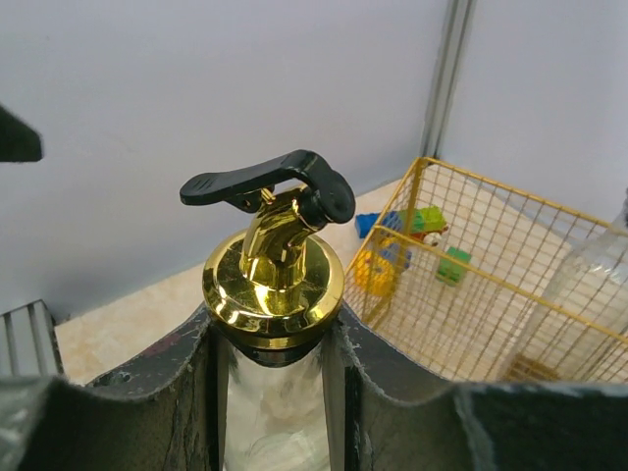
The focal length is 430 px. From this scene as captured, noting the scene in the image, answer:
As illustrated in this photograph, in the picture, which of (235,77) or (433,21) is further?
(433,21)

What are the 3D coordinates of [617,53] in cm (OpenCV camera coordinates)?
(38.0, -22.8, 55.0)

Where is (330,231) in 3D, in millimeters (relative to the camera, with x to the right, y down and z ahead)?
(25, -7, 679)

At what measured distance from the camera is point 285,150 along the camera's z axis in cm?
66.3

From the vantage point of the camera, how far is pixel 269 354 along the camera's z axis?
8.8cm

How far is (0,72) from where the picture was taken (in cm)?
40.0

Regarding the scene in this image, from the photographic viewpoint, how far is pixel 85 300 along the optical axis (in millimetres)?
610

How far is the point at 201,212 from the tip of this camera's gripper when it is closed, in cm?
52.0

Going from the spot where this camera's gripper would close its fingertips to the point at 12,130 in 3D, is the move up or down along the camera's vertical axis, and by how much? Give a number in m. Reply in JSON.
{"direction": "up", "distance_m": 0.068}

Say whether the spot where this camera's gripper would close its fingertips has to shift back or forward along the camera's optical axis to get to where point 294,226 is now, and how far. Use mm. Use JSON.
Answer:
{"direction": "back", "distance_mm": 60}

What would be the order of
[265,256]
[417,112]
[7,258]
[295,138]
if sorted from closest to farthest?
[265,256] → [7,258] → [295,138] → [417,112]

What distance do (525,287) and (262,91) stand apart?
1.484ft

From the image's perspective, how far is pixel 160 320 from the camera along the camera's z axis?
1.809ft

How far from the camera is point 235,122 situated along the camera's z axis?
58.3 centimetres

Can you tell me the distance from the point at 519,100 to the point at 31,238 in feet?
2.39

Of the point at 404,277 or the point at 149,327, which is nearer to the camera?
the point at 149,327

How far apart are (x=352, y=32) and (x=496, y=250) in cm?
38.2

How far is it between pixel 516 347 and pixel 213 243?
1.514 feet

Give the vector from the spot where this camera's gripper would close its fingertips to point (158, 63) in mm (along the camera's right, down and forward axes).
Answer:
(-168, -221, 332)

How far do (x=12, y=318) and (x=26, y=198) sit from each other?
0.597 ft

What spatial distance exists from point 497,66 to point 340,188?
71.6cm

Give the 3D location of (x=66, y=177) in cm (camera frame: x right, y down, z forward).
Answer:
(-29.9, -7.0, 49.4)

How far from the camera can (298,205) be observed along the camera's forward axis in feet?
0.28

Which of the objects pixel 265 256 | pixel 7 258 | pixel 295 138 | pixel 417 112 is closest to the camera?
pixel 265 256

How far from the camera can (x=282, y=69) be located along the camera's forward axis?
0.58 m

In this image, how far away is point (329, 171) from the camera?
81 millimetres
